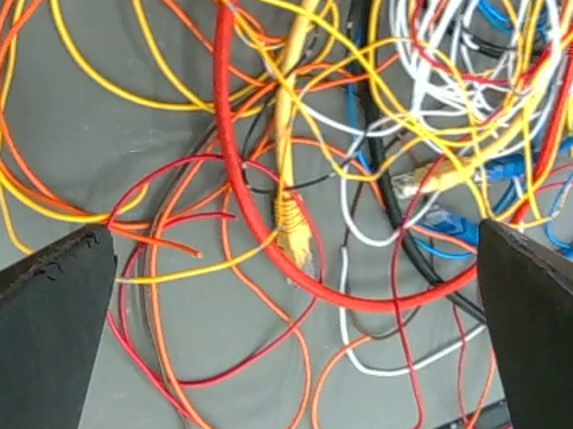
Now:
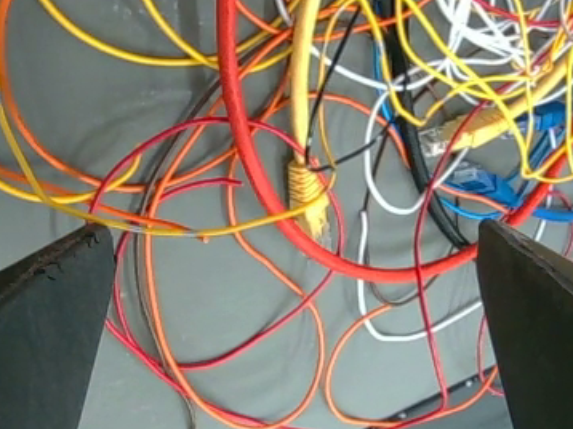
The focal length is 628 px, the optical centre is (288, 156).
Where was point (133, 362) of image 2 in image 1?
[137, 375]
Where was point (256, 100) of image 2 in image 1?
[246, 144]
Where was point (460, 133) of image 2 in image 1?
[428, 177]
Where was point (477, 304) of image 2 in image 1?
[456, 345]
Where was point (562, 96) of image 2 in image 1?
[521, 149]
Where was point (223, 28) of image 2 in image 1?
[218, 76]
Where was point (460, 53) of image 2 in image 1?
[424, 106]
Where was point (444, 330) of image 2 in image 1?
[425, 368]
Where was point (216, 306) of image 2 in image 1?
[211, 327]
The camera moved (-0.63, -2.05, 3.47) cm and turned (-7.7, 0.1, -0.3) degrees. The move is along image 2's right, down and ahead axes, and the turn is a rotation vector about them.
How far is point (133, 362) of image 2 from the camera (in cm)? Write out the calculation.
Match in image 1: (137, 375)
Lens distortion: small
With the camera's turn undone = (137, 375) rotated by (7.7, -0.1, 0.3) degrees = (140, 283)
Disparity in y = 283 - 362 = -79 px
Pixels from centre = 283 - 156 = 127 px
Depth = (focal length * move down - pixels from centre * move ahead) / disparity = (628 * (-2.05) - 127 * 3.47) / (-79) = (-1287.4 - 440.69) / (-79) = -1728.09 / (-79) = 21.9 cm
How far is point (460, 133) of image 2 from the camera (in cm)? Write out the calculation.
Match in image 1: (428, 177)
Lens distortion: small
With the camera's turn undone = (428, 177) rotated by (7.7, -0.1, 0.3) degrees = (428, 93)
Disparity in y = 93 - 133 = -40 px
Pixels from centre = 93 - 156 = -63 px
Depth = (focal length * move down - pixels from centre * move ahead) / disparity = (628 * (-2.05) - (-63) * 3.47) / (-40) = (-1287.4 - (-218.61)) / (-40) = -1068.79 / (-40) = 26.7 cm
